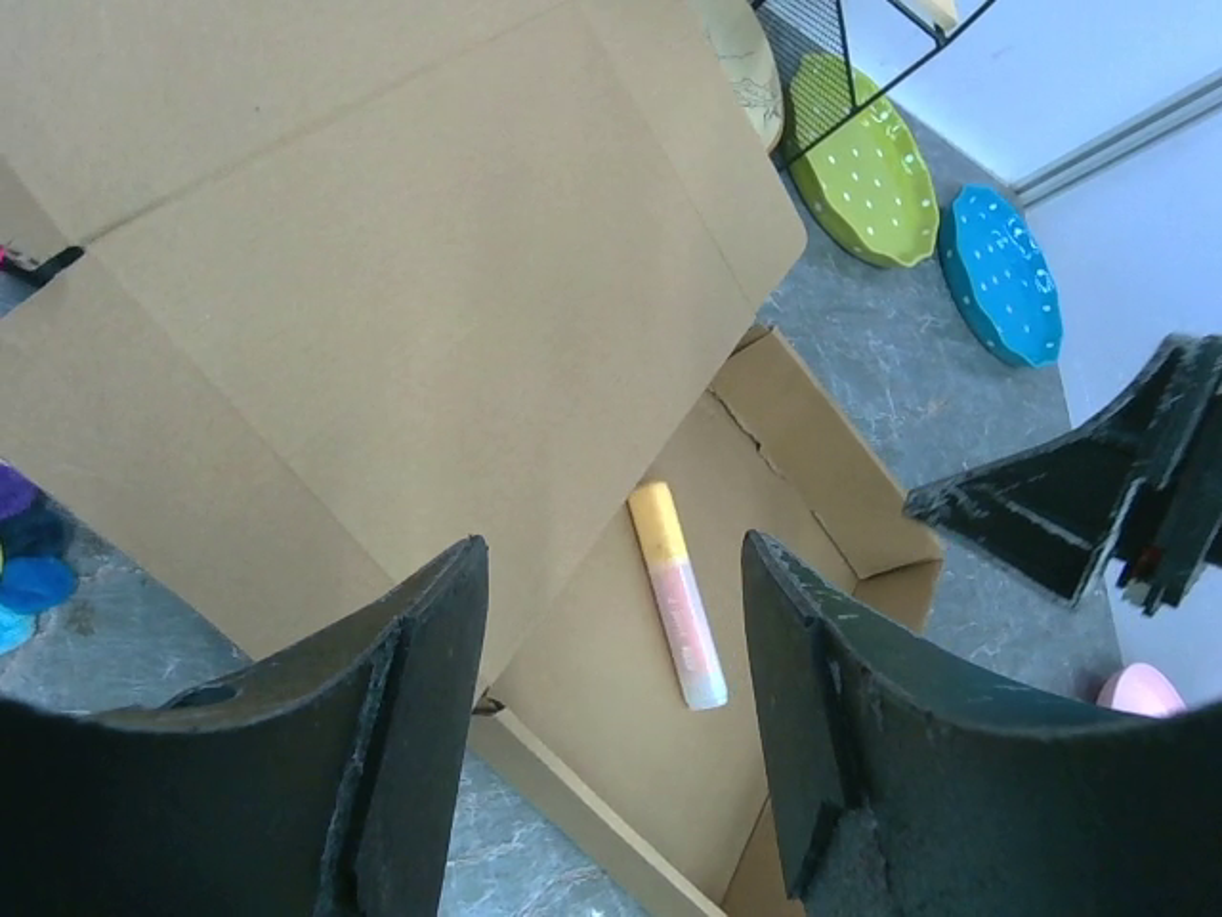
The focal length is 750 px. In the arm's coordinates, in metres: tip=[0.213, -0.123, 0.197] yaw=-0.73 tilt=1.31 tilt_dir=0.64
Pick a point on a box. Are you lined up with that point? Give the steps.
Box: at (655, 784)
Spot straight below the gripper: (332, 647)
Offset right in the image ~ 0.161 m
Offset up in the image ~ -0.055 m
Image right, in the arm's axes = (cos(yaw), sin(yaw)) = (cos(-0.73), sin(-0.73)) = (0.745, -0.667)
Image up, in the arm's axes = (-sin(yaw), cos(yaw)) = (0.667, 0.745)
Move = offset right * image right + offset up * image up = 0.161 * (0.745, -0.667) + (-0.055) * (0.667, 0.745) = (0.083, -0.148) m
Goal = tip + move = (0.213, -0.123) + (0.083, -0.148) = (0.296, -0.271) m
Length of the move = sqrt(0.083**2 + (-0.148)**2) = 0.170 m
Lined up (within 0.02 m)? 0.170 >= 0.02, so no
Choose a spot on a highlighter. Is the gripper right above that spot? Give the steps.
Highlighter: at (652, 505)
Spot straight below the gripper: (332, 647)
Offset right in the image ~ 0.145 m
Offset up in the image ~ 0.079 m
Image right, in the arm's axes = (cos(yaw), sin(yaw)) = (cos(-0.73), sin(-0.73)) = (0.745, -0.667)
Image up, in the arm's axes = (-sin(yaw), cos(yaw)) = (0.667, 0.745)
Move = offset right * image right + offset up * image up = 0.145 * (0.745, -0.667) + 0.079 * (0.667, 0.745) = (0.161, -0.038) m
Goal = tip + move = (0.213, -0.123) + (0.161, -0.038) = (0.374, -0.161) m
Length of the move = sqrt(0.161**2 + (-0.038)**2) = 0.165 m
Lined up (within 0.02 m)? 0.165 >= 0.02, so no
